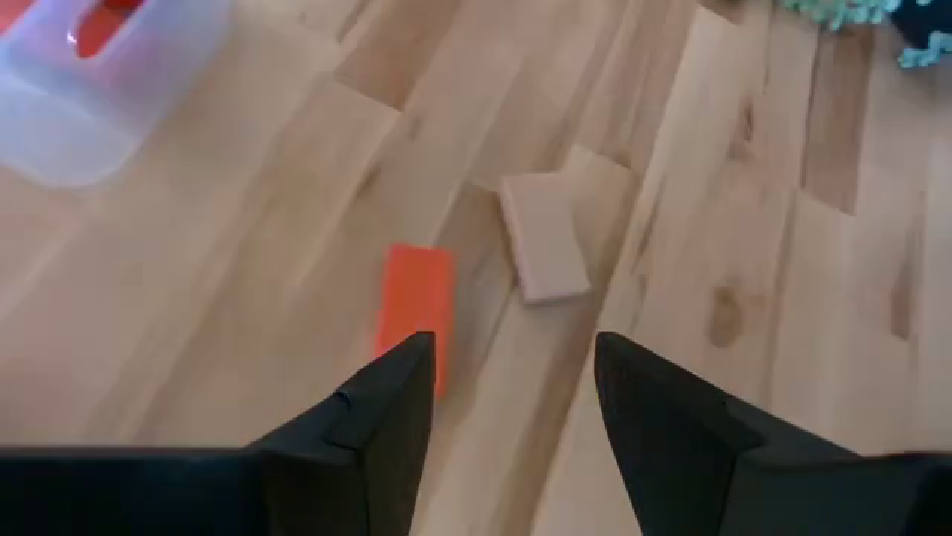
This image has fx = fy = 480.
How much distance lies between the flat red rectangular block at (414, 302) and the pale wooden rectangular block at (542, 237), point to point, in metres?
0.068 m

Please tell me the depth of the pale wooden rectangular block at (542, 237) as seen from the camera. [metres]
0.225 m

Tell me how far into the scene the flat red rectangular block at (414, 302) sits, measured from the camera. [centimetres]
20.0 cm

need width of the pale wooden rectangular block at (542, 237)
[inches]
1.2 in

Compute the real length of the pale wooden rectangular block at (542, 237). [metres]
0.064 m

